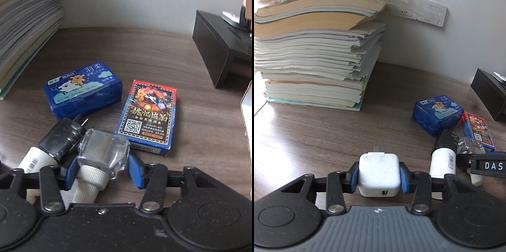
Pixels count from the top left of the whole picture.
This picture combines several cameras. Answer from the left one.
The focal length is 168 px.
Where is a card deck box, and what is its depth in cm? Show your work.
Pixel: (148, 117)
Edge pixels: (123, 109), (174, 123)
Apparent span = sqrt((174 - 123)**2 + (123 - 109)**2) = 53 px
Real span ~ 5.9 cm
Distance from the camera = focal length * real span / apparent span = 168 * 5.9 / 53 = 18.7 cm
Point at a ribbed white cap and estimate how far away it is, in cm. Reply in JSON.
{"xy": [93, 177], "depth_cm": 11.9}
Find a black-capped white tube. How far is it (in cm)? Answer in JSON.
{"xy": [54, 146], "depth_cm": 15.9}
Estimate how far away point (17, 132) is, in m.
0.203
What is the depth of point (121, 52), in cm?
30.0
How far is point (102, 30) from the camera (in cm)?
37.5
